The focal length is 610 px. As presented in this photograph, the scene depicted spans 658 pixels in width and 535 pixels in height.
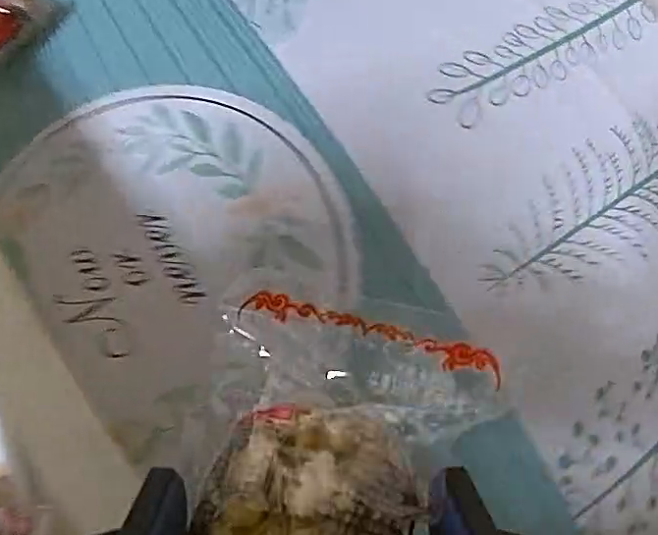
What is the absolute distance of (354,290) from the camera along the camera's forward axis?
0.26 m

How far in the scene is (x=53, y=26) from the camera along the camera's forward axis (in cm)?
31.2

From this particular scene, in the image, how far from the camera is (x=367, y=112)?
279 millimetres

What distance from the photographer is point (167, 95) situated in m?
0.29

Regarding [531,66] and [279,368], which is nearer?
[279,368]

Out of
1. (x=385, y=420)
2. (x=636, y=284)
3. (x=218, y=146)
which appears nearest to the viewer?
(x=385, y=420)

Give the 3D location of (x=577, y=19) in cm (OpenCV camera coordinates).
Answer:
(13.6, -13.8, 29.0)

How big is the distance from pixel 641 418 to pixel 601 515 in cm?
4.6

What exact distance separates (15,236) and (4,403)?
0.462ft

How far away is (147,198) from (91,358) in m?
0.08

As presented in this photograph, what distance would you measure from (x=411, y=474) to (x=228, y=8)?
27.2 cm

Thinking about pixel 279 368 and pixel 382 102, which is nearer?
pixel 279 368

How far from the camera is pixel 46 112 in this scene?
29.4 centimetres

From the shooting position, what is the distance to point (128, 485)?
21.7cm

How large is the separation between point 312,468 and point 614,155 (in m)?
0.23

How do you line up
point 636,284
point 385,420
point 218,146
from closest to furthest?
1. point 385,420
2. point 636,284
3. point 218,146

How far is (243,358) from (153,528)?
5.2 centimetres

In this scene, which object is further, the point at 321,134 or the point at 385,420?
the point at 321,134

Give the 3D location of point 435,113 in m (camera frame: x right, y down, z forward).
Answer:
(0.051, -0.074, 0.277)

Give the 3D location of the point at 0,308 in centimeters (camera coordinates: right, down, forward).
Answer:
(-13.1, 1.4, 21.5)

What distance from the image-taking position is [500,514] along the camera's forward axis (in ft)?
0.75

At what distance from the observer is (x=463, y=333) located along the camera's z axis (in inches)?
9.81

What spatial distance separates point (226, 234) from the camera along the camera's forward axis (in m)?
0.27
